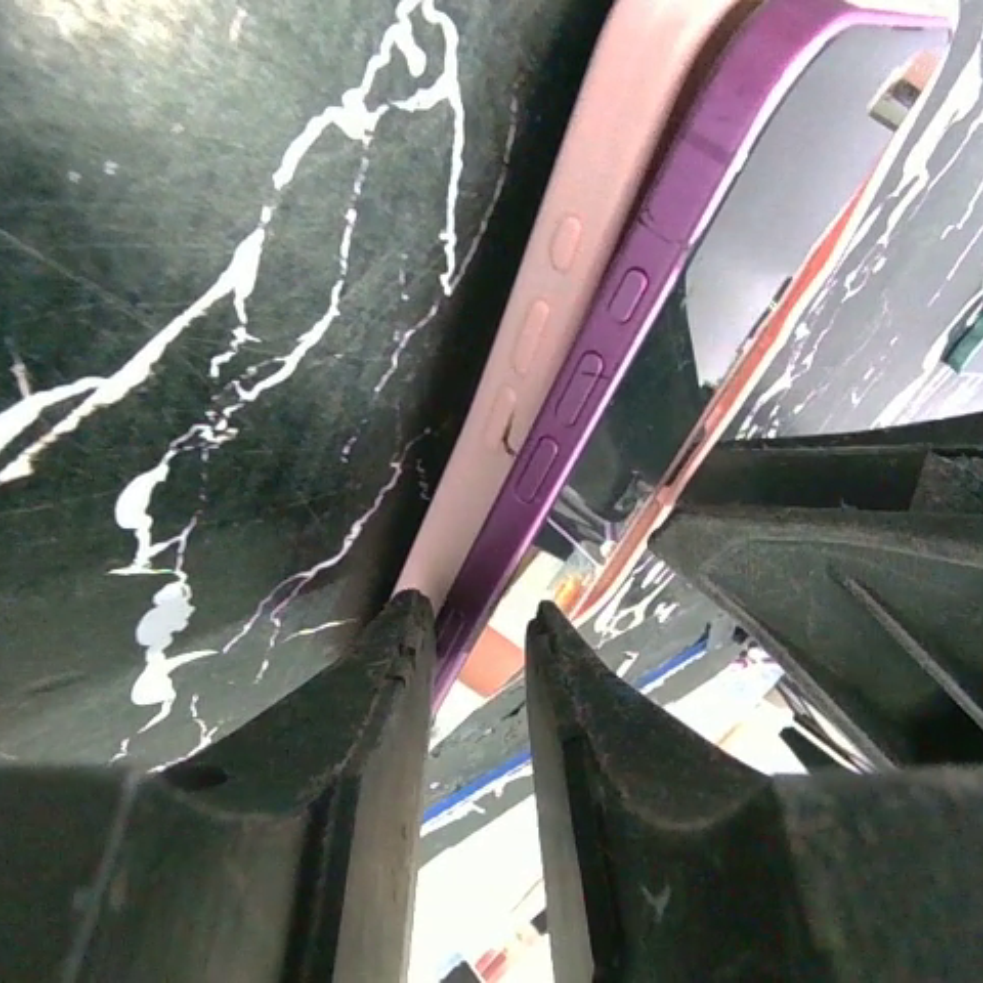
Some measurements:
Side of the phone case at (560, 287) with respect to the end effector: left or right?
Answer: Going by the photo, right.
